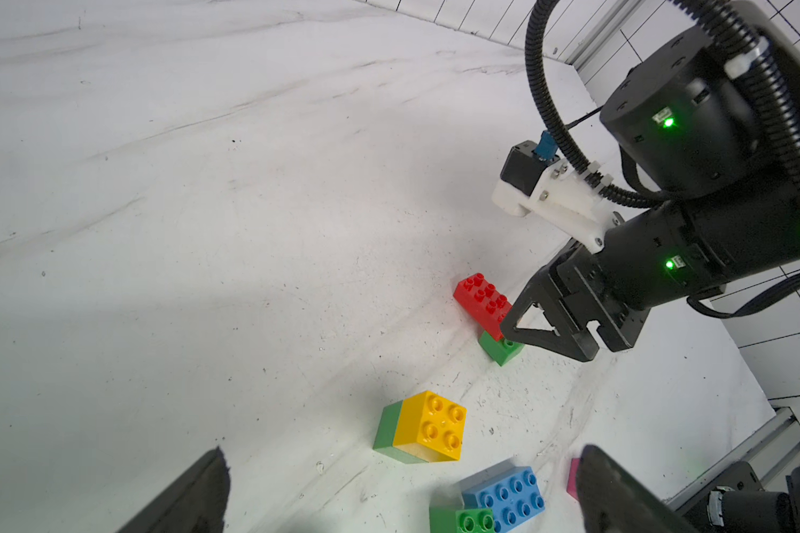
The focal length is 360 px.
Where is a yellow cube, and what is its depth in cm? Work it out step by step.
Position in the image: (432, 420)
Opposite edges: (399, 419), (462, 434)
Size in the image = √((462 − 399)² + (434 − 419)²) = 65 px
Actual size ≈ 4.2 cm
Depth = focal length × actual size ÷ size in the image = 360 × 4.2 ÷ 65 = 23.3 cm
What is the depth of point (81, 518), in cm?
20.0
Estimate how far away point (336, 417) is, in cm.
27.7
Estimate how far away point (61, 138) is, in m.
0.278
